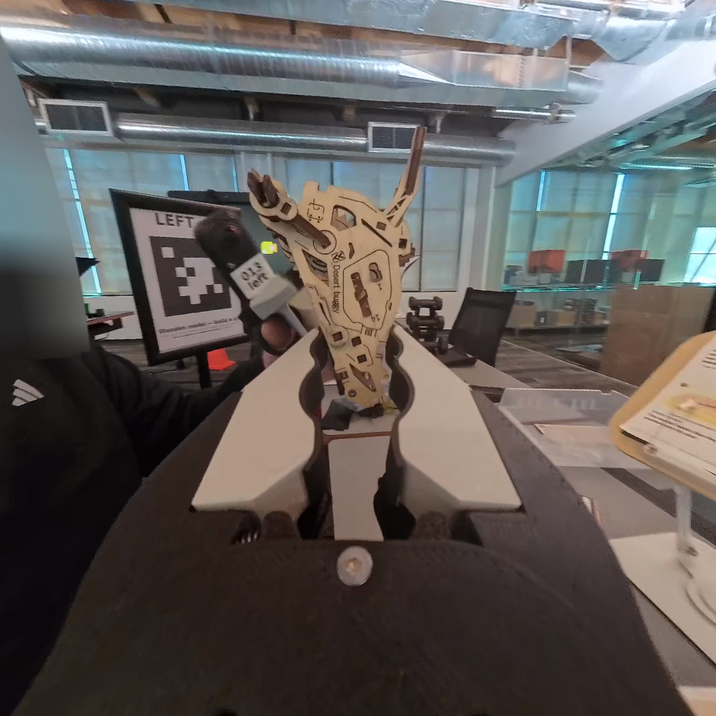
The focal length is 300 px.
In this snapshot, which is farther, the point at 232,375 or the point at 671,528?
the point at 671,528

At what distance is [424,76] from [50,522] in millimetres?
3739

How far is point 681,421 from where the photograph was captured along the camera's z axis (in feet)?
1.305

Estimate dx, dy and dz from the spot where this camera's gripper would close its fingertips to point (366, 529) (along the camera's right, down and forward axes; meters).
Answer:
(0.014, 0.292, 0.333)

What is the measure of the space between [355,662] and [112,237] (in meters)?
6.155

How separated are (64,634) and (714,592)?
0.645 metres

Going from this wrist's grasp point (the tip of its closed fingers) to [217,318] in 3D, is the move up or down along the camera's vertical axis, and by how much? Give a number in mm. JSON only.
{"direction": "up", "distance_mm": 76}

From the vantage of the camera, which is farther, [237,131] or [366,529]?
[237,131]

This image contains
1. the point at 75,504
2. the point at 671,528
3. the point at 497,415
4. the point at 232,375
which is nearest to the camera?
the point at 497,415

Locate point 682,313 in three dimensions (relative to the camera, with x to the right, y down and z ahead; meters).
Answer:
(2.789, -0.382, 2.578)

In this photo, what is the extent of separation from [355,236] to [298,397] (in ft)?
0.227

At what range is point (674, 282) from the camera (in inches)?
160.46

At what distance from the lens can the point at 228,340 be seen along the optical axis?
727mm

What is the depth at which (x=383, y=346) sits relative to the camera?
5.09 inches

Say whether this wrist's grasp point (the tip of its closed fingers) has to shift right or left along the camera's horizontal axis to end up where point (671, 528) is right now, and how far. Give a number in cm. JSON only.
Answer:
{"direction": "right", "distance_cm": 50.5}

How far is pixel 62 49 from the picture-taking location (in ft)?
7.672

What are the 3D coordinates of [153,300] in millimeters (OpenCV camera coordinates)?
(-394, -110, 578)

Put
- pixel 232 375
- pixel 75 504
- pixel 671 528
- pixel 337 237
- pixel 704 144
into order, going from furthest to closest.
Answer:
pixel 704 144, pixel 671 528, pixel 232 375, pixel 75 504, pixel 337 237

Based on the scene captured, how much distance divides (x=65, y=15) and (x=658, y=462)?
4.206m

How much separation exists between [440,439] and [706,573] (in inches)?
24.34

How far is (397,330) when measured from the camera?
0.125m

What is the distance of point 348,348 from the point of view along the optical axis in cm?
12.7

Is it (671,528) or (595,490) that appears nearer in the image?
(671,528)

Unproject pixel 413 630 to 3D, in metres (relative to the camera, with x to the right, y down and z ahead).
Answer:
(0.008, 0.039, 0.043)

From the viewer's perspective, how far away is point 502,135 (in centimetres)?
455.3

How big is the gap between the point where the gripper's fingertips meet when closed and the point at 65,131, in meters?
5.405

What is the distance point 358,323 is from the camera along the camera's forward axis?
125mm
